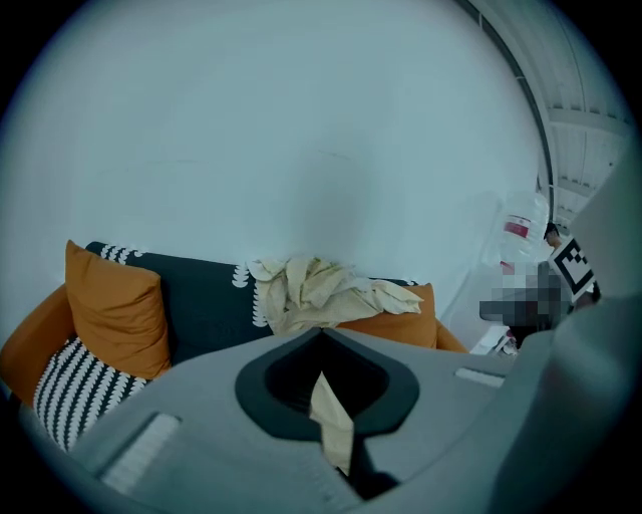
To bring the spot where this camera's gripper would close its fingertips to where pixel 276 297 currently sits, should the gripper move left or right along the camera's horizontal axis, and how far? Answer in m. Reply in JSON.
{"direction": "left", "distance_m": 0.133}

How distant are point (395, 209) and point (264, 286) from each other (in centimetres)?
48.9

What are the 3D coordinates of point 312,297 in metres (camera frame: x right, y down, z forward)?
(-0.018, 0.097, 0.338)

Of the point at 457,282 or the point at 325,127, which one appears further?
the point at 457,282

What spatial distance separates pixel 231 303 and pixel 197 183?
0.36 m

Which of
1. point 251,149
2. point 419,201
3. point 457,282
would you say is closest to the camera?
point 251,149

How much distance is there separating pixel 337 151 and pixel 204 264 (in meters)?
0.52

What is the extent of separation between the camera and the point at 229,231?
39.7cm

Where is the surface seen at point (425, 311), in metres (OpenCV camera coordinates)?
(0.371, 0.198, 0.451)

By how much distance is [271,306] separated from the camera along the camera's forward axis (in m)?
0.42

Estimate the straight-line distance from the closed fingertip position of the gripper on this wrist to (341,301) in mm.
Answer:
261

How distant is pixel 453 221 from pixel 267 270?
2.635ft

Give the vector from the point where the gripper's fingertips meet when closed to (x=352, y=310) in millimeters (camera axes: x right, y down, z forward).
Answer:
(73, 85, 251)

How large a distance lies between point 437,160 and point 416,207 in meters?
0.21

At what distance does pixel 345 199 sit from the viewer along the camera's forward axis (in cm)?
43.1

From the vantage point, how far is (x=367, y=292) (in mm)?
397

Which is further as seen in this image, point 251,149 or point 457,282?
point 457,282

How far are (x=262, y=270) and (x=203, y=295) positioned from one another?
210mm

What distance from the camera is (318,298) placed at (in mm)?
339

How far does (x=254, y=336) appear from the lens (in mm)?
446

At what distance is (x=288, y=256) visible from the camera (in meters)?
0.47

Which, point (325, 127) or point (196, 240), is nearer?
point (325, 127)

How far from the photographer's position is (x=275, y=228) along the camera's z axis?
16.76 inches

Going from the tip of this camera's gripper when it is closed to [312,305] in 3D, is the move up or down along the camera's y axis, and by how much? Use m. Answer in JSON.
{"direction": "down", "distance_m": 0.063}

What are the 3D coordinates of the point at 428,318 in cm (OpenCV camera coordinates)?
(38.7, 22.6, 44.9)

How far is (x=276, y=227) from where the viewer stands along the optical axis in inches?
16.75

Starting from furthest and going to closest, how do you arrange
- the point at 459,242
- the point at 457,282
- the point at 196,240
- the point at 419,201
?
the point at 457,282
the point at 459,242
the point at 419,201
the point at 196,240
